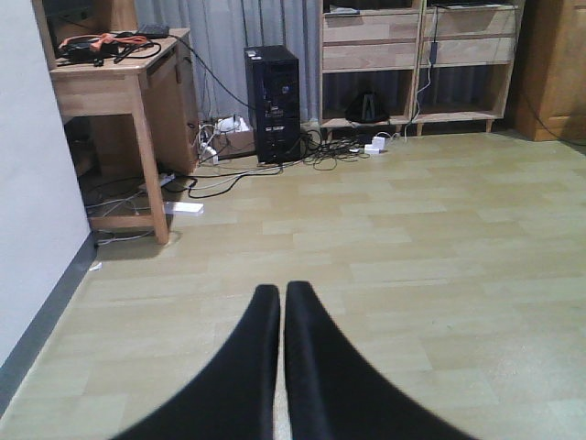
<question>Give a pixel on a black computer tower, and its distance along the optical axis in feet. (Use null if it's out of view.)</question>
<answer>(272, 102), 8.2 feet</answer>
<question>Where in the image do you see a wooden desk, and how far from the camera (in feet)? (Use null if it's out of view.)</question>
<answer>(114, 77), 5.3 feet</answer>
